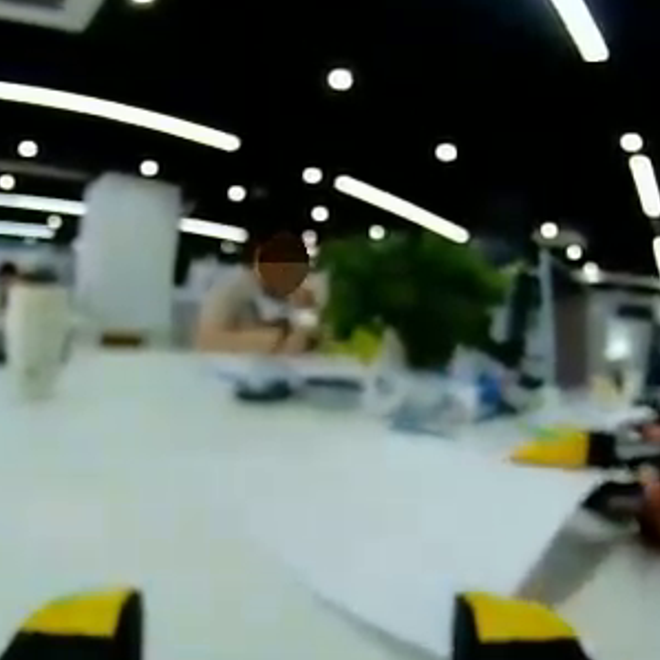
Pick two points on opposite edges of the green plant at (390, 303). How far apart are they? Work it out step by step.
Physical size ≈ 27.1 cm
Endpoints: (328, 308), (504, 294)
Apparent size = √((504 − 328)² + (308 − 294)²) = 177 px
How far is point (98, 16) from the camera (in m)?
2.29
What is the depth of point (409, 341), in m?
0.65
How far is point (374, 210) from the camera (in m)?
5.51
